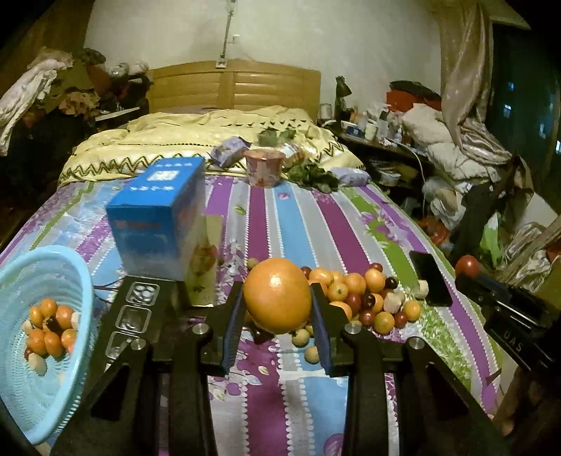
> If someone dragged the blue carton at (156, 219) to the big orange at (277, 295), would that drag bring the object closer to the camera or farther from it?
Closer
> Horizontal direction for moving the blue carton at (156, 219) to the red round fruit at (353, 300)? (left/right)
Right
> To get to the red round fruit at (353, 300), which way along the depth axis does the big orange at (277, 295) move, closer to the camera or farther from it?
Farther
